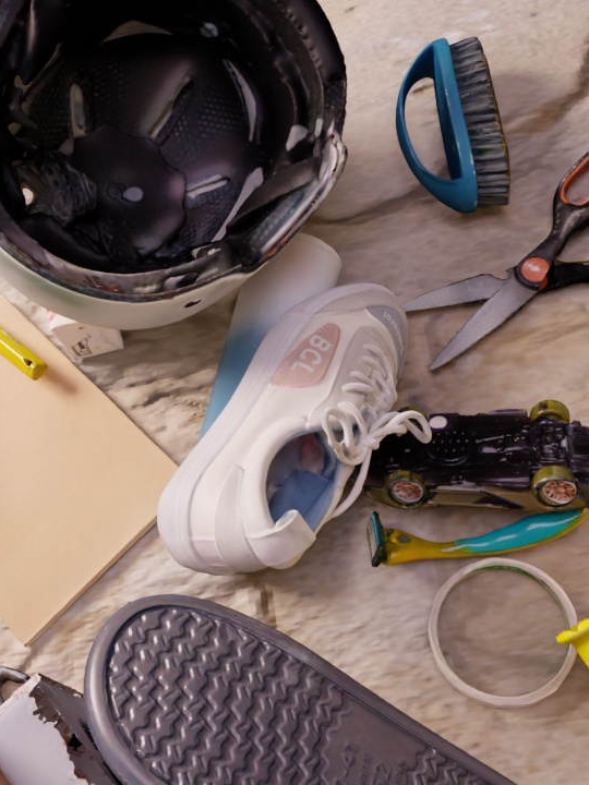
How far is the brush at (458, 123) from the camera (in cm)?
71.3
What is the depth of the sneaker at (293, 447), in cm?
57.4
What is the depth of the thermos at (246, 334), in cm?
64.5
